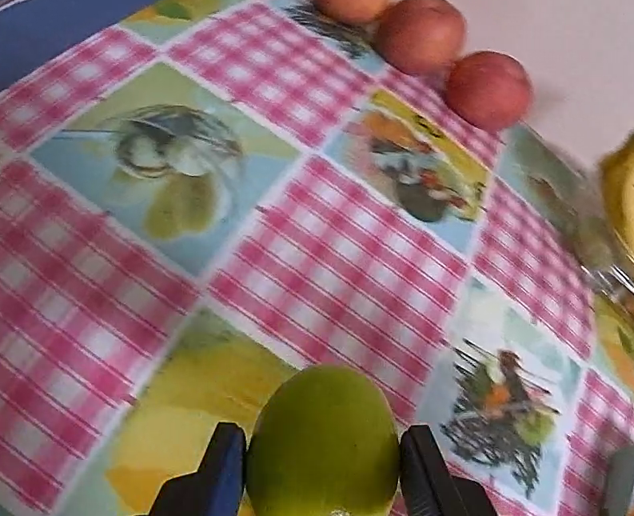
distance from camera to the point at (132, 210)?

23 centimeters.

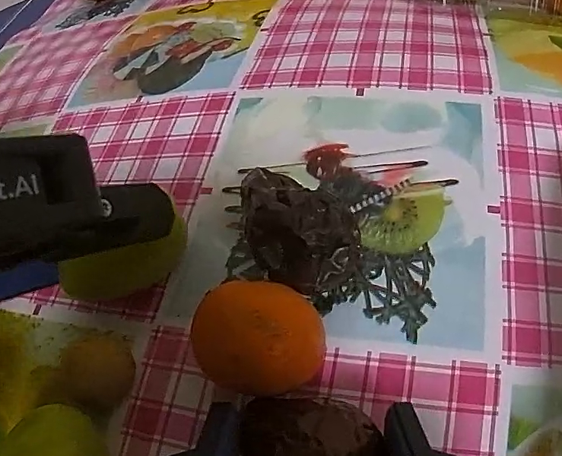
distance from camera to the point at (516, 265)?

15 centimeters.

